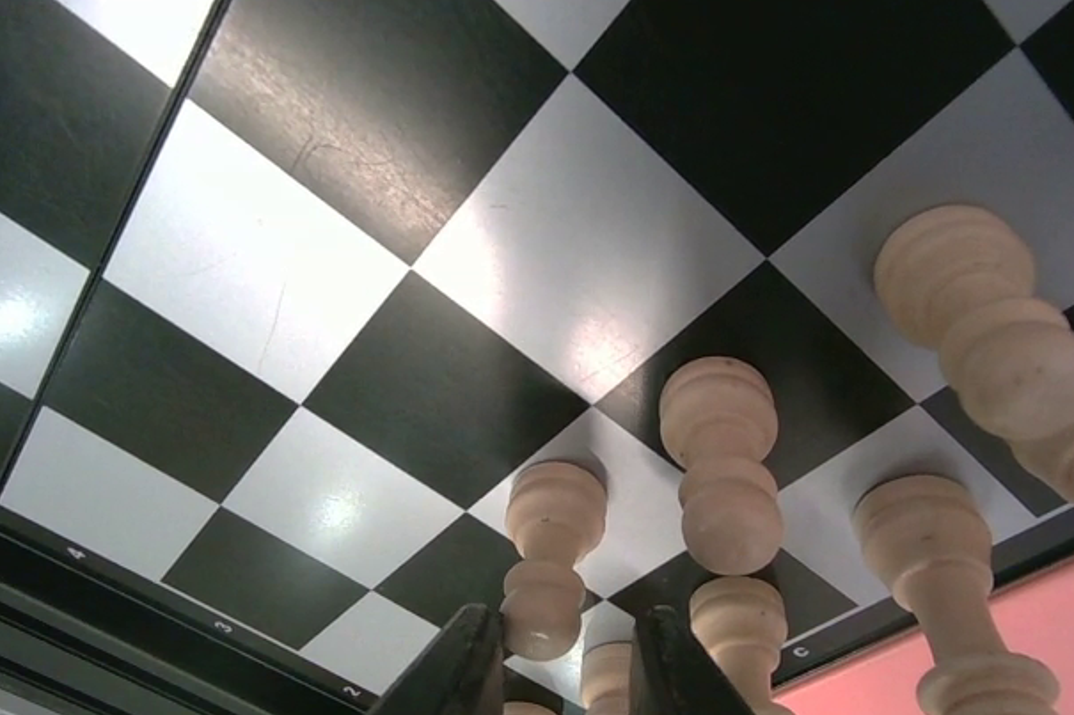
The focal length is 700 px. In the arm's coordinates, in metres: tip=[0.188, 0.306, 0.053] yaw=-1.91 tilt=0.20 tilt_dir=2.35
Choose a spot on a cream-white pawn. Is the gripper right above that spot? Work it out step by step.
Cream-white pawn: at (952, 275)
Where the gripper would land: (573, 644)
Offset right in the picture: about 0.038 m
Offset up in the picture: about 0.051 m
Picture right, in the arm's axes = (cos(yaw), sin(yaw)) = (cos(-1.91), sin(-1.91)) = (-0.333, -0.943)
Picture up, in the arm's axes = (-sin(yaw), cos(yaw)) = (0.943, -0.333)
Move = offset right * picture right + offset up * picture up = 0.038 * (-0.333, -0.943) + 0.051 * (0.943, -0.333) = (0.035, -0.053) m
Goal = tip + move = (0.188, 0.306) + (0.035, -0.053) = (0.223, 0.253) m
Length of the move = sqrt(0.035^2 + (-0.053)^2) = 0.064 m
Lined up (within 0.02 m)? 0.064 >= 0.02, so no
